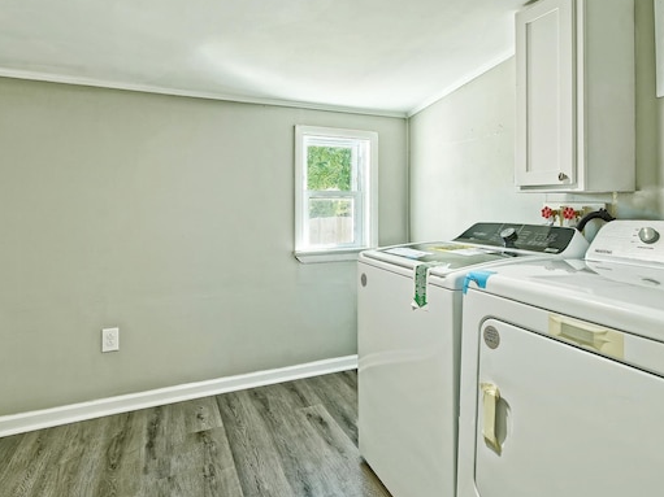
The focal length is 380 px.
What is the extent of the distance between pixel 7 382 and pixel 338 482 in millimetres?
1943

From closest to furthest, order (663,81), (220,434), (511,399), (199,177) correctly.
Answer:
(511,399) < (663,81) < (220,434) < (199,177)

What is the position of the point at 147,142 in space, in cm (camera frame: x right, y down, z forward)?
(-115, -66, 243)

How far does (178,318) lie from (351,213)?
1470 millimetres

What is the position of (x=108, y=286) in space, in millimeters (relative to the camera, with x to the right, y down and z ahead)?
(-1369, 233, 2370)

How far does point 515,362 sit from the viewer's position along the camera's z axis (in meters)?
0.98

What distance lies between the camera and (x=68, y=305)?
2291 millimetres

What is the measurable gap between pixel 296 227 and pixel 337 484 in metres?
1.66

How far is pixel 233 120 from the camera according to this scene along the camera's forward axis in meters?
2.62

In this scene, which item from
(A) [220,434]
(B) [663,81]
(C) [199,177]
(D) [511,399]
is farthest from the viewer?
(C) [199,177]

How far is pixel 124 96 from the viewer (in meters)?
2.37

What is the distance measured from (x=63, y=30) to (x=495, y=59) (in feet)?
6.89

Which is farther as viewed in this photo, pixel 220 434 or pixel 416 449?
pixel 220 434

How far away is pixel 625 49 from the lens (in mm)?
1443

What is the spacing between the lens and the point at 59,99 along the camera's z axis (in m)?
2.24

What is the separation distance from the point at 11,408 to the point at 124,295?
0.84m

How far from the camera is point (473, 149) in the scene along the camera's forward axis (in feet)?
7.66

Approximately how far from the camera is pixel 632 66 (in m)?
1.45

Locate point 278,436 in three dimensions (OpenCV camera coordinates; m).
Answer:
(-0.29, 1.04, 2.10)

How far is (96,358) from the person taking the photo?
235 centimetres

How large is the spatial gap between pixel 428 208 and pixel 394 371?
5.32ft

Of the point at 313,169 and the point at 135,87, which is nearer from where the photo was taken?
the point at 135,87
